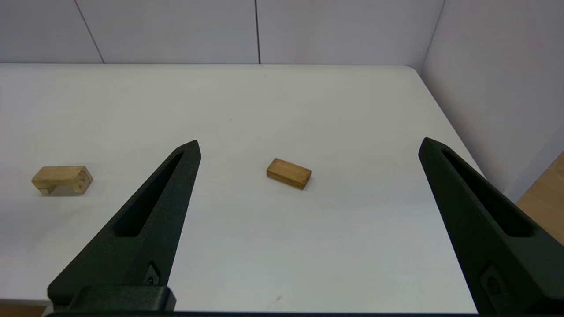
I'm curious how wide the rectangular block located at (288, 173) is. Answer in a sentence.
The true width of the rectangular block located at (288, 173) is 3.4cm.
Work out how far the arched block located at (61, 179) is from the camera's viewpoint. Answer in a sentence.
The camera sees the arched block located at (61, 179) at a depth of 40.9cm.
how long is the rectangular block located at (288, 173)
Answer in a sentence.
The actual length of the rectangular block located at (288, 173) is close to 6.7cm.
